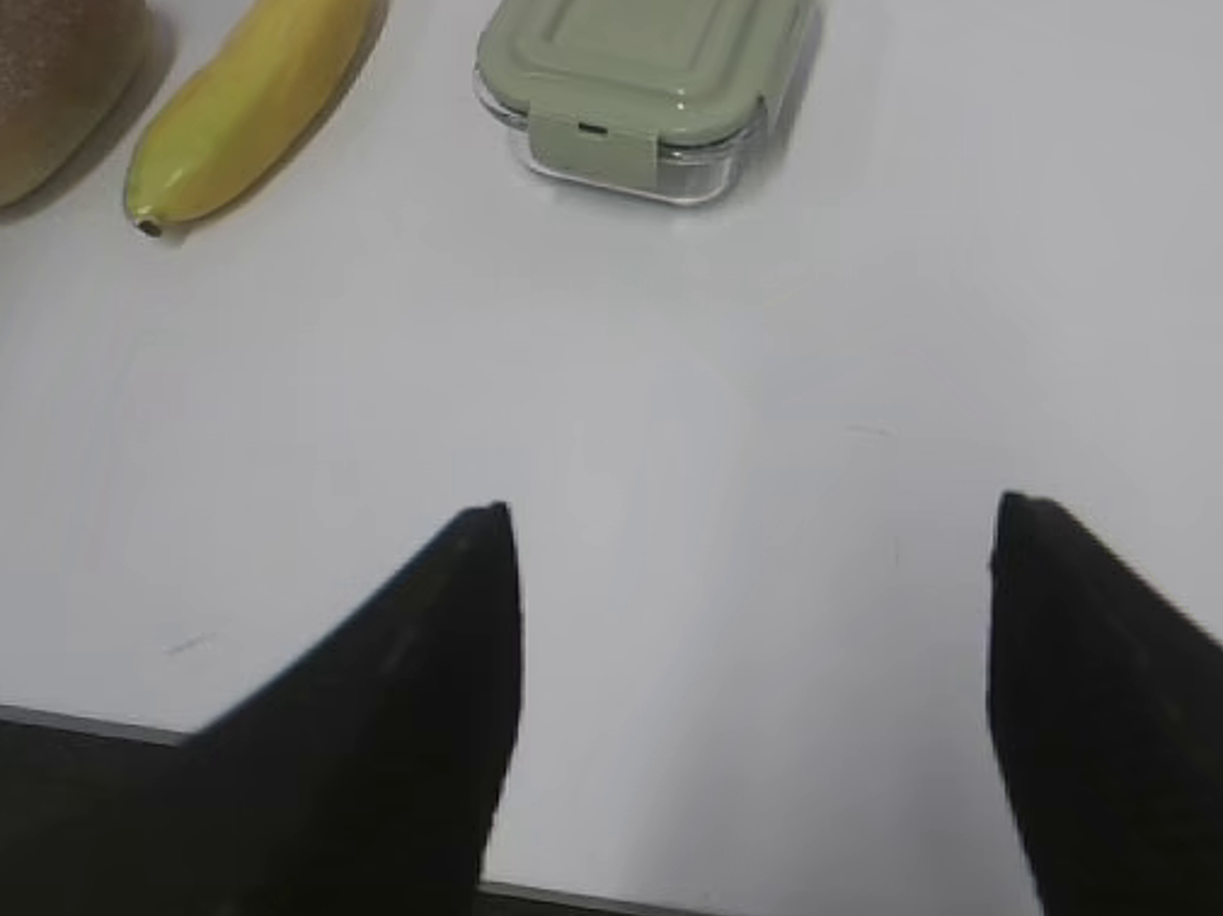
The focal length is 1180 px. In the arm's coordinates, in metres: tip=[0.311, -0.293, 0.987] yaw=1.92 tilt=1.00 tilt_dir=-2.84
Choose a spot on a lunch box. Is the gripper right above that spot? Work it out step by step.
Lunch box: pixel (645, 6)
Spot straight below the gripper: (680, 909)
Gap right in the image ≈ -0.020 m
Gap up in the image ≈ 0.291 m
Image right, in the arm's axes = (cos(yaw), sin(yaw)) = (cos(1.92), sin(1.92)) = (-0.342, 0.940)
Image up, in the arm's axes = (-sin(yaw), cos(yaw)) = (-0.940, -0.342)
Move = gap right × image right + gap up × image up = -0.020 × (-0.342, 0.940) + 0.291 × (-0.940, -0.342) = (-0.267, -0.118) m
Target = tip + move = (0.311, -0.293) + (-0.267, -0.118) = (0.044, -0.411) m
Length of the move = √((-0.267)² + (-0.118)²) = 0.292 m
Lined up (within 0.02 m)? 0.292 ≥ 0.02, so no
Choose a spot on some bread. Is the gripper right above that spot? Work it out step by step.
Bread: pixel (49, 54)
Spot straight below the gripper: (680, 909)
Gap right in the image ≈ -0.223 m
Gap up in the image ≈ 0.266 m
Image right, in the arm's axes = (cos(yaw), sin(yaw)) = (cos(1.92), sin(1.92)) = (-0.342, 0.940)
Image up, in the arm's axes = (-sin(yaw), cos(yaw)) = (-0.940, -0.342)
Move = gap right × image right + gap up × image up = -0.223 × (-0.342, 0.940) + 0.266 × (-0.940, -0.342) = (-0.174, -0.301) m
Target = tip + move = (0.311, -0.293) + (-0.174, -0.301) = (0.137, -0.594) m
Length of the move = √((-0.174)² + (-0.301)²) = 0.348 m
Lined up (within 0.02 m)? 0.348 ≥ 0.02, so no
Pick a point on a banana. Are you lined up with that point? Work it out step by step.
Banana: pixel (257, 44)
Spot straight below the gripper: (680, 909)
Gap right in the image ≈ -0.161 m
Gap up in the image ≈ 0.289 m
Image right, in the arm's axes = (cos(yaw), sin(yaw)) = (cos(1.92), sin(1.92)) = (-0.342, 0.940)
Image up, in the arm's axes = (-sin(yaw), cos(yaw)) = (-0.940, -0.342)
Move = gap right × image right + gap up × image up = -0.161 × (-0.342, 0.940) + 0.289 × (-0.940, -0.342) = (-0.217, -0.250) m
Target = tip + move = (0.311, -0.293) + (-0.217, -0.250) = (0.094, -0.543) m
Length of the move = √((-0.217)² + (-0.250)²) = 0.331 m
Lined up (within 0.02 m)? 0.331 ≥ 0.02, so no
